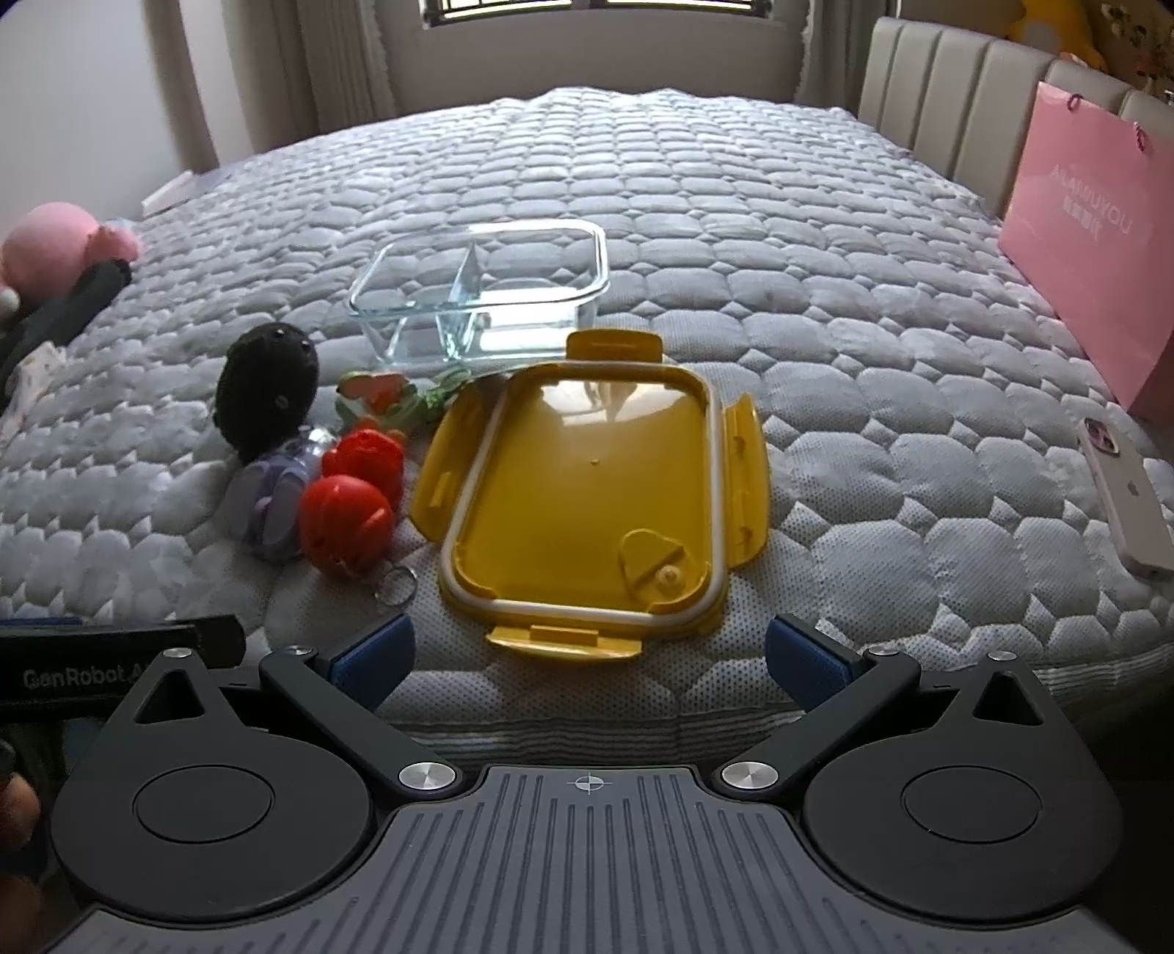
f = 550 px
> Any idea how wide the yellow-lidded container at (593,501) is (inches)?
7.0 in
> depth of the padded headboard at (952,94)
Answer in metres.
0.689 m
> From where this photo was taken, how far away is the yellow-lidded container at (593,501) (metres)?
0.283 m
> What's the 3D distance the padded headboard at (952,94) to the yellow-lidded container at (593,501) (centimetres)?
114.4 cm
